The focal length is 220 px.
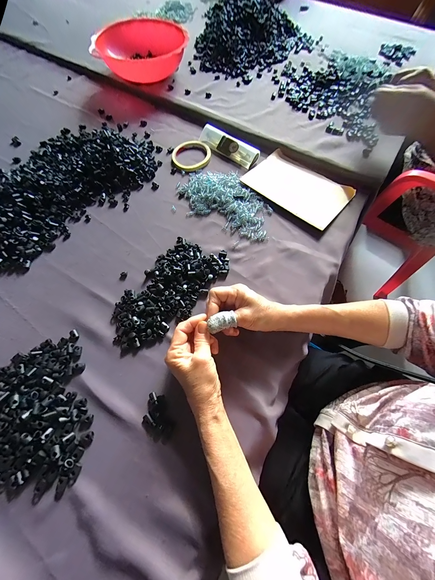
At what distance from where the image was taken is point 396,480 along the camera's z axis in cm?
23.1

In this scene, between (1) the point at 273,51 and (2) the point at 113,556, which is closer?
(2) the point at 113,556

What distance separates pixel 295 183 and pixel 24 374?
25.24 inches

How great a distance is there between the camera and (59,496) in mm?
268

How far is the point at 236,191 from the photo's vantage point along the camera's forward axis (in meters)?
0.47

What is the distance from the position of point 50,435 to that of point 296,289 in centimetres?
41.6

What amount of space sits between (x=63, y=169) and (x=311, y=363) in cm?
66.7

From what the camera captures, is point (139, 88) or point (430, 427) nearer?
point (430, 427)

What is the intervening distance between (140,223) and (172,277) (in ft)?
0.50

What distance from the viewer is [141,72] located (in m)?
0.60

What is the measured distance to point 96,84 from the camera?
0.67m

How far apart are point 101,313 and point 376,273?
4.047 feet

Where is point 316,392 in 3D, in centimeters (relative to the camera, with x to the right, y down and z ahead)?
(17.3, 17.8, 38.6)

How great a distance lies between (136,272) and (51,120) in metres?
0.55

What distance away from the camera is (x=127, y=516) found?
26.2 centimetres

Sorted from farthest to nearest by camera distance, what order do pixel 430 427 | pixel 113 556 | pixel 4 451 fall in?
pixel 4 451 → pixel 113 556 → pixel 430 427

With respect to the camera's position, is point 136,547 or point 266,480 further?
point 266,480

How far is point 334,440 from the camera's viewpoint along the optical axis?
30.5 cm

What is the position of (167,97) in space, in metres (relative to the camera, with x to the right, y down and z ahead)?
(-0.138, -0.527, 0.604)

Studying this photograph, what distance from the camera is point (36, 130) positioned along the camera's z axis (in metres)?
0.57

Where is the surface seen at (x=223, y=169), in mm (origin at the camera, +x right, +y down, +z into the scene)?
(14, -287, 527)

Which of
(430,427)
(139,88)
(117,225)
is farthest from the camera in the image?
(139,88)

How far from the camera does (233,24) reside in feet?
2.30
